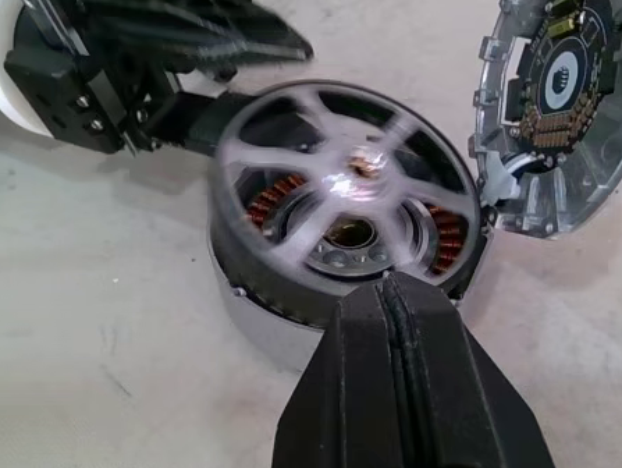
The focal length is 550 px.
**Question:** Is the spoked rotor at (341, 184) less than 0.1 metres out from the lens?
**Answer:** No.

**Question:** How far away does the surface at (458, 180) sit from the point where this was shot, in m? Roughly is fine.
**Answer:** 0.18 metres.

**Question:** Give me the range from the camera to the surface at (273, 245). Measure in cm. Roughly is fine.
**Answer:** 16 centimetres.

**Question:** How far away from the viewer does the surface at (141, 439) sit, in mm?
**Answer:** 162 millimetres.

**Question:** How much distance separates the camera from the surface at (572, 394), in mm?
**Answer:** 167 millimetres.

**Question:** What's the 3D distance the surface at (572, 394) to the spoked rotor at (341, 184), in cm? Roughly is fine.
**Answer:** 10 centimetres.

